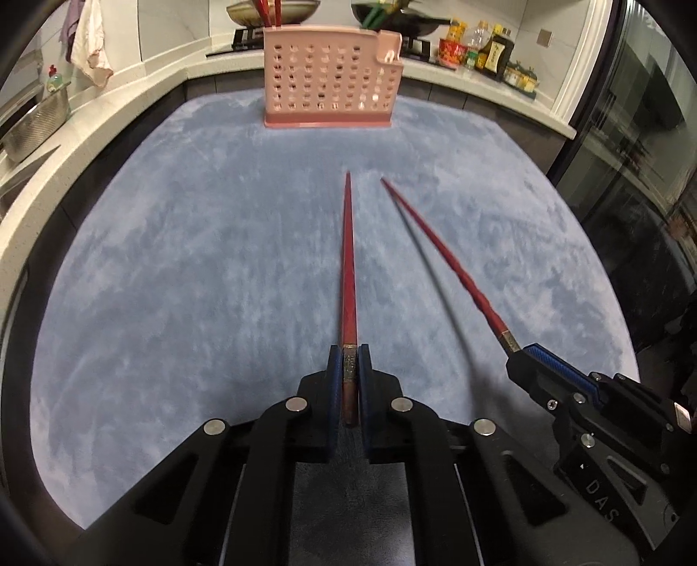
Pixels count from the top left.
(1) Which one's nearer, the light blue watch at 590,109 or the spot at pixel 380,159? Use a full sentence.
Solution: I'd need a view that shows the light blue watch, and this one doesn't.
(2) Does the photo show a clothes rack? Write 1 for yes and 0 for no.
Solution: 0
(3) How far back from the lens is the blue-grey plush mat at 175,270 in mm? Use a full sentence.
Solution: The blue-grey plush mat at 175,270 sits 180 mm from the camera.
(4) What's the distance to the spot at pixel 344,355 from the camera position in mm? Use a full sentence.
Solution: From the look of it, the spot at pixel 344,355 is 123 mm from the camera.
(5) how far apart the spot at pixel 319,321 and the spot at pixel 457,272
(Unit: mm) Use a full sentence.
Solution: Taking depth into account, the spot at pixel 319,321 and the spot at pixel 457,272 are 120 mm apart.
